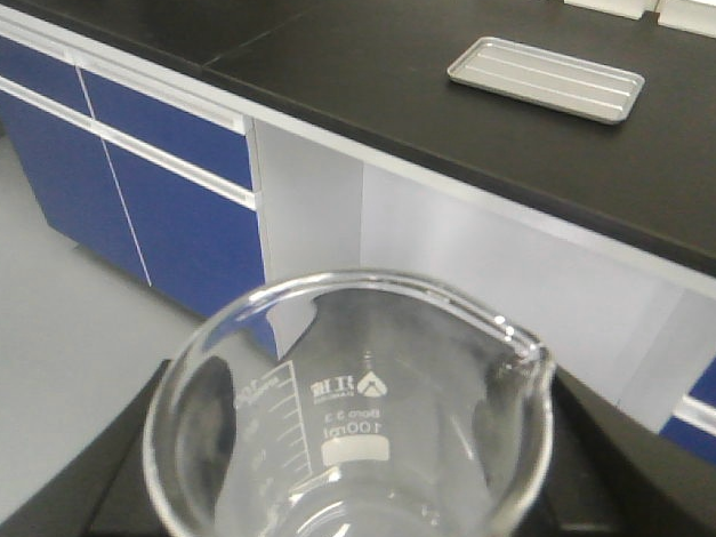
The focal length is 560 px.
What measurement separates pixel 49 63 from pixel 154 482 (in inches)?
46.11

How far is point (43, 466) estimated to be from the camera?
3.823 feet

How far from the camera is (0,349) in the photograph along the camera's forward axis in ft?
4.444

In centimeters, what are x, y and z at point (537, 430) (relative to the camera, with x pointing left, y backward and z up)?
(-3.0, -9.6, -2.7)

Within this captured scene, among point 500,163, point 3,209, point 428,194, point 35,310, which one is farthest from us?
point 3,209

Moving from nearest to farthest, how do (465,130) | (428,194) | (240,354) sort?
1. (240,354)
2. (465,130)
3. (428,194)

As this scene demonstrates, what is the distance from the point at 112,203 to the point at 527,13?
923 millimetres

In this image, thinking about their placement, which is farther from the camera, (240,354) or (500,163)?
(500,163)

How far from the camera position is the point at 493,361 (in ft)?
0.379

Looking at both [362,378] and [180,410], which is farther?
[362,378]

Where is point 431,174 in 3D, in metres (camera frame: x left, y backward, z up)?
(-0.087, -0.668, 0.112)

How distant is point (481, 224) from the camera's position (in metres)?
1.148

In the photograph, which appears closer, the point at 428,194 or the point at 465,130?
the point at 465,130

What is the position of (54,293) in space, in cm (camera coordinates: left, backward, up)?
(79.0, -148.5, -6.3)

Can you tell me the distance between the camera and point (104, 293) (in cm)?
149.5

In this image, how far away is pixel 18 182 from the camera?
1.803 m

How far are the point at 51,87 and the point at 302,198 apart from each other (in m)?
0.530

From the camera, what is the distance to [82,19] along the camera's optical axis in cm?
88.7

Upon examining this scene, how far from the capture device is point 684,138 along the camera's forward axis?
2.231 ft

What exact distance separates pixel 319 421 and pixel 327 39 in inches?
32.31

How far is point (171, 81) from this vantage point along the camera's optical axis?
852 millimetres

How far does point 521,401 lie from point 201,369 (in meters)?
0.059

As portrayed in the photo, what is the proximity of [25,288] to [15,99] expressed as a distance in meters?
0.518
